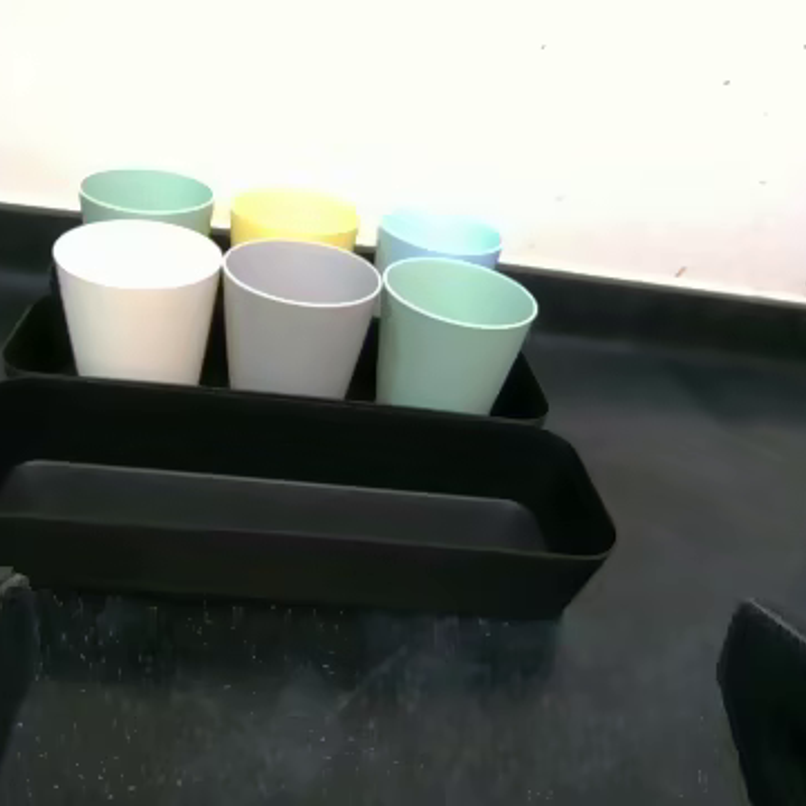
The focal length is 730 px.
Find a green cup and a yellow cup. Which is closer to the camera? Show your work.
Green cup: pixel (462, 354), depth ≈ 36.0 cm
Yellow cup: pixel (274, 213), depth ≈ 47.2 cm
Depths: 36.0 < 47.2
Closer to the camera: green cup
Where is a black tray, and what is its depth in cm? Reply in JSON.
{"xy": [189, 491], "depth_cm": 34.4}
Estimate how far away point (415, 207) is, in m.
0.493
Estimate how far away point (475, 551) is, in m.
0.285
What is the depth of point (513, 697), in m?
0.276
